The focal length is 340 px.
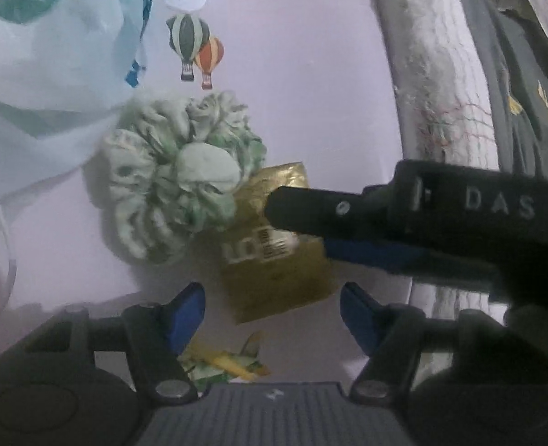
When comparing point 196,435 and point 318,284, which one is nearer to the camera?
point 196,435

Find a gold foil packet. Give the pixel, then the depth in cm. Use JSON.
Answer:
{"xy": [275, 273], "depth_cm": 16.6}

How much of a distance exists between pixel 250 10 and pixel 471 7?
22.9 centimetres

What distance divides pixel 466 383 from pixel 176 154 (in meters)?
0.138

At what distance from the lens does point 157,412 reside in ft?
0.181

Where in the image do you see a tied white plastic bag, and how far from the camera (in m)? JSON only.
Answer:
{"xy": [11, 50], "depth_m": 0.074}

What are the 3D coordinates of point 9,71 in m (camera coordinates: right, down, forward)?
(-0.085, -0.047, 0.077)

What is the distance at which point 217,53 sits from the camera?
18.8 centimetres

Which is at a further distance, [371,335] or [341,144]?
[341,144]

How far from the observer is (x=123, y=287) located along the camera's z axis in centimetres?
15.6

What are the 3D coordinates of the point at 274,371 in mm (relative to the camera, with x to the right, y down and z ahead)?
(0, 88, 190)

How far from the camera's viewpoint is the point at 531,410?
46mm

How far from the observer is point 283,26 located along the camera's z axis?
0.679 ft

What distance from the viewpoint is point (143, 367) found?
0.069 metres

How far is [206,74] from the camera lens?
18.5 cm

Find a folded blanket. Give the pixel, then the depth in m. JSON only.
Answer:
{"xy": [420, 50], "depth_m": 0.219}

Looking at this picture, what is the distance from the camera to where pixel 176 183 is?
14.6 cm

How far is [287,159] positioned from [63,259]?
0.137 meters

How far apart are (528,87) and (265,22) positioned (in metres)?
0.335
